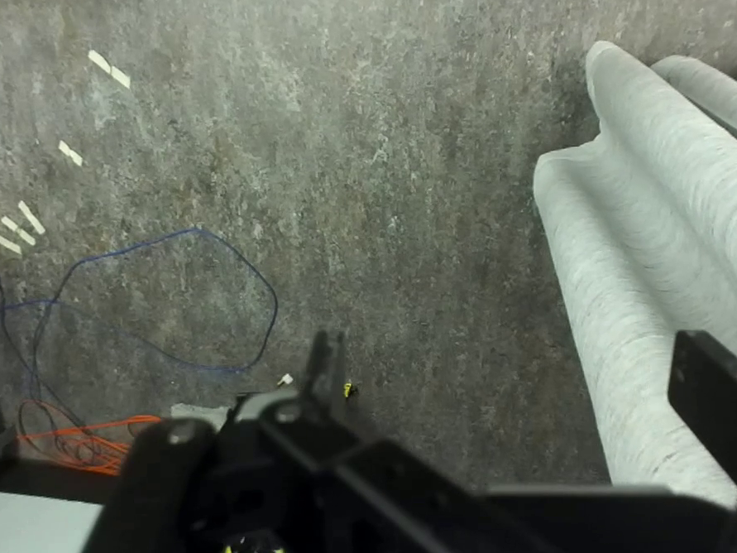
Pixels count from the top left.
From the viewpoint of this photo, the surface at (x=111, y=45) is 152.0 centimetres away.
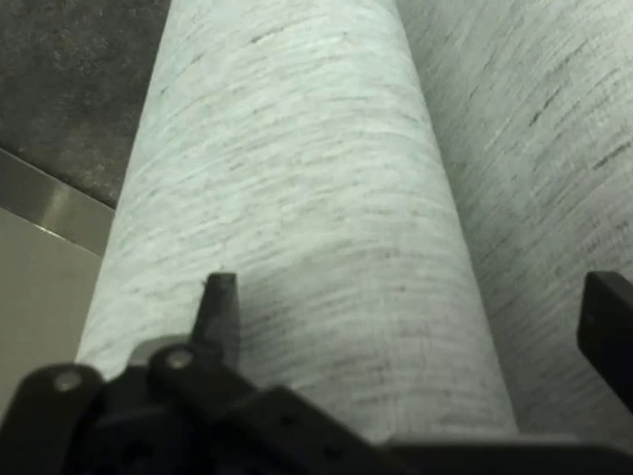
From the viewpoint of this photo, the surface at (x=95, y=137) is 174.2 centimetres away.
